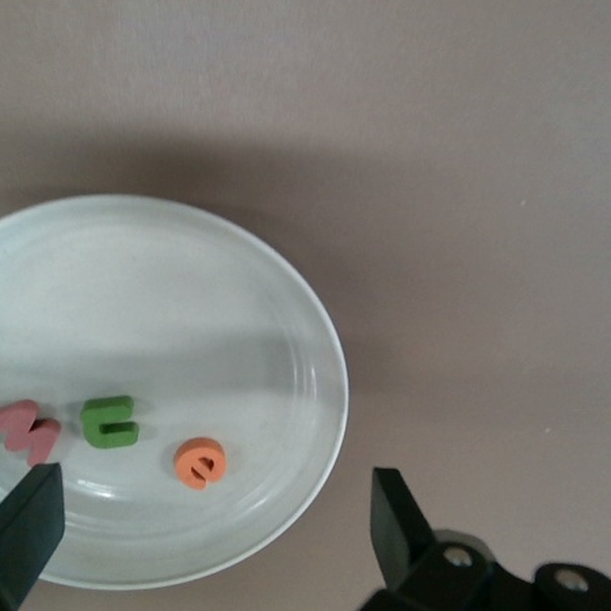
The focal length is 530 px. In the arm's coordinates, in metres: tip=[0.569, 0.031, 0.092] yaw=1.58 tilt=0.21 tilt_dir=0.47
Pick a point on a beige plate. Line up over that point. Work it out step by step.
Beige plate: at (117, 271)
Spot straight below the gripper: (213, 355)
Error right in the image ≈ -0.042 m
Error up in the image ≈ 0.044 m
Image right, in the arm's axes = (cos(yaw), sin(yaw)) = (cos(1.58), sin(1.58)) = (-0.009, 1.000)
Image up, in the arm's axes = (-sin(yaw), cos(yaw)) = (-1.000, -0.009)
Move = error right · image right + error up · image up = -0.042 · (-0.009, 1.000) + 0.044 · (-1.000, -0.009) = (-0.044, -0.042) m
New position = tip + move = (0.569, 0.031) + (-0.044, -0.042) = (0.525, -0.011) m
Distance to move = √((-0.044)² + (-0.042)²) = 0.061 m
Lined up before the move (within 0.02 m)? 0.061 ≥ 0.02, so no
